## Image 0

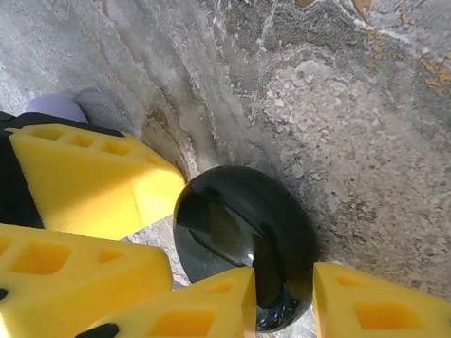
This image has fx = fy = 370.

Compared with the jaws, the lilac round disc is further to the left in the image.
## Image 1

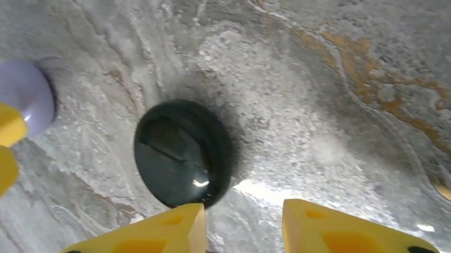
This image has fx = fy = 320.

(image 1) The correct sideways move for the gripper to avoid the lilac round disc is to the right.
